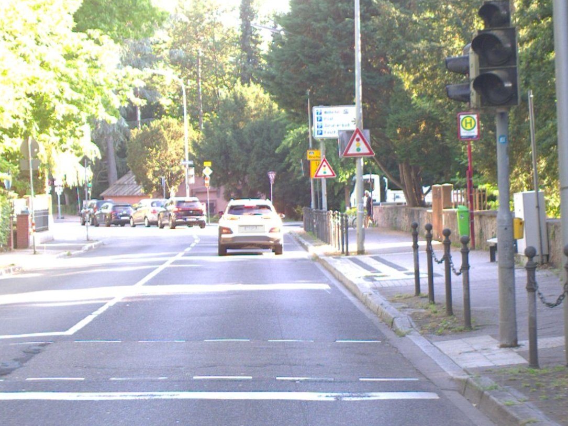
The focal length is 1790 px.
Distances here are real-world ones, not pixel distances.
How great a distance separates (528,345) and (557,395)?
4.07 metres

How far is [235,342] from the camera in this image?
777 inches

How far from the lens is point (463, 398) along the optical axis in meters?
14.4

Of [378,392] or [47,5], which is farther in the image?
[47,5]

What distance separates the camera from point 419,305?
24.4m

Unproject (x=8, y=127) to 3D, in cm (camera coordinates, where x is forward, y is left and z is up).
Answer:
(5557, 856, 264)

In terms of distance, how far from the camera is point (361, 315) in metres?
24.5

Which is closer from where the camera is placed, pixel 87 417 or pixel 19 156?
pixel 87 417

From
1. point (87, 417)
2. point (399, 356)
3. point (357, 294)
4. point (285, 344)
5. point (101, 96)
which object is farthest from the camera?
point (101, 96)

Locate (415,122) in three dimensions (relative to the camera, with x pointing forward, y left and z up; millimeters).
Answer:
(66642, -4888, 3328)

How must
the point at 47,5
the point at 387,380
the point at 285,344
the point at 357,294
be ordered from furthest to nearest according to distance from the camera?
1. the point at 47,5
2. the point at 357,294
3. the point at 285,344
4. the point at 387,380

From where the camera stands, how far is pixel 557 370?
1568 cm

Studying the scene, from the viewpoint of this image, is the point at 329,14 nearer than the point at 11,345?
No

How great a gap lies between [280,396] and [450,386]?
175 cm

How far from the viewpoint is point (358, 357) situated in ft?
59.1

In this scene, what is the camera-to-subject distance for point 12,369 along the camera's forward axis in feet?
54.3

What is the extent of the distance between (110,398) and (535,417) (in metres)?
3.72

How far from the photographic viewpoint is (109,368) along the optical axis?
16.5 metres

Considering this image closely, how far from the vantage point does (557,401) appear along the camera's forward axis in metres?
12.7

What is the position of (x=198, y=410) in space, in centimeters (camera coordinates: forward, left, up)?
(1331, 64, -146)

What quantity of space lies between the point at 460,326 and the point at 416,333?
0.52 m

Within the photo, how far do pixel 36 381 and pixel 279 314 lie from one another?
939 cm

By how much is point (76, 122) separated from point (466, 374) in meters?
58.8
